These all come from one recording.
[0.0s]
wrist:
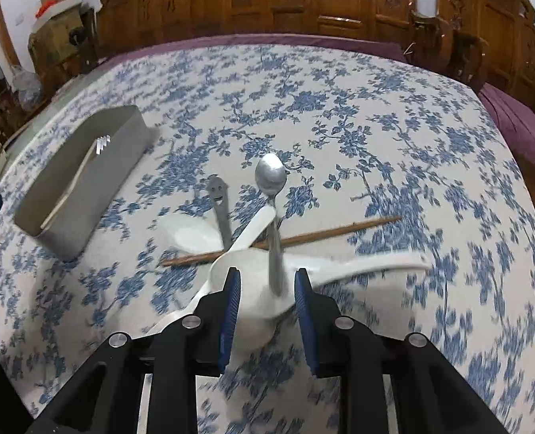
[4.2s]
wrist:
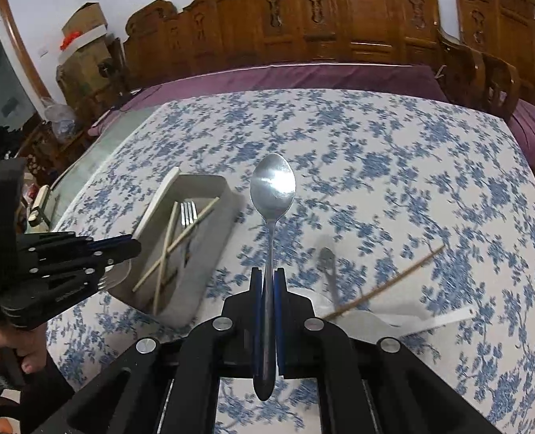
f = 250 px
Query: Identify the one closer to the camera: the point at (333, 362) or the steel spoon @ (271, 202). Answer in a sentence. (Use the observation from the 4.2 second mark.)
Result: The point at (333, 362) is closer to the camera.
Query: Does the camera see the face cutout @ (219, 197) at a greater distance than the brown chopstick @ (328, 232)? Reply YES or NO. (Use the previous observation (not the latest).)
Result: YES
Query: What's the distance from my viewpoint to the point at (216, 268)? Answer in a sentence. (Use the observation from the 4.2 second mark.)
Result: It's roughly 12.2 inches from the lens.
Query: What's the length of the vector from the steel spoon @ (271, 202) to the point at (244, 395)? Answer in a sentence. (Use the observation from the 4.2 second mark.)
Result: That's roughly 8.0 inches.
